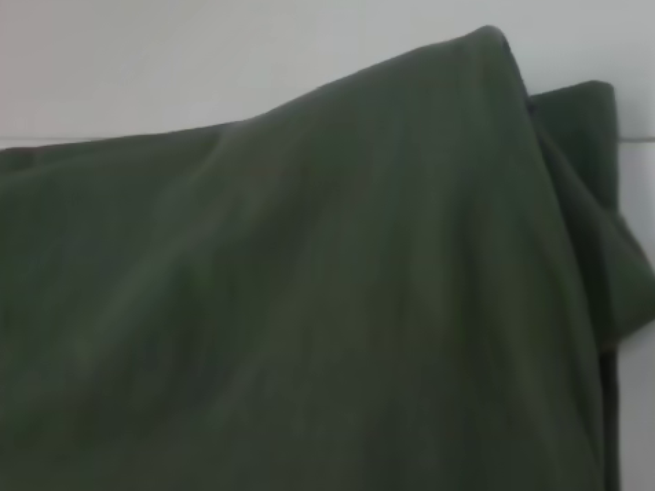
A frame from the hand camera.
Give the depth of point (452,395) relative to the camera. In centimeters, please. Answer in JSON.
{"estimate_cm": 27.1}

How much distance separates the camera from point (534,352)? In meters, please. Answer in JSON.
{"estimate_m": 0.264}

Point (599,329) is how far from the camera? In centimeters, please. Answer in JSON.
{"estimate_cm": 26.9}

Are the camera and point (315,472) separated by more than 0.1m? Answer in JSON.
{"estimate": true}

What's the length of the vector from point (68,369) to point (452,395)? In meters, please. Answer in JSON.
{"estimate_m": 0.152}

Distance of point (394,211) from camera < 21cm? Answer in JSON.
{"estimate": false}

